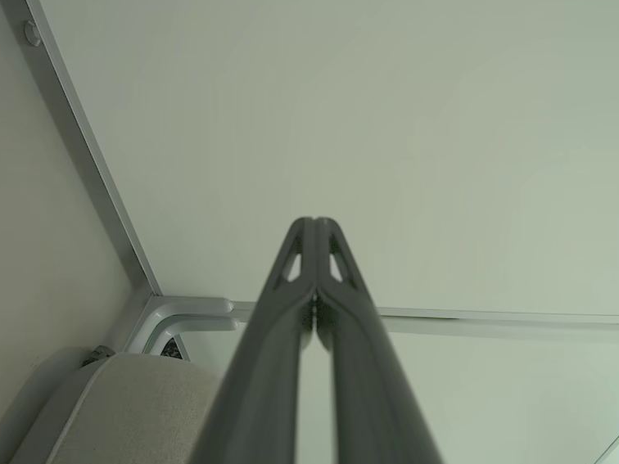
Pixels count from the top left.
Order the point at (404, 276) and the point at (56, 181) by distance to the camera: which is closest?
the point at (56, 181)
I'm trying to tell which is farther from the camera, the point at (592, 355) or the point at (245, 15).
the point at (592, 355)
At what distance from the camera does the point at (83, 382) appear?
approximately 59.5 centimetres
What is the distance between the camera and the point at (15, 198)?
approximately 56.0 centimetres
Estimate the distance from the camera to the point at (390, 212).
approximately 66.1 centimetres
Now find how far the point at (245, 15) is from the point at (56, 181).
approximately 41.3 centimetres
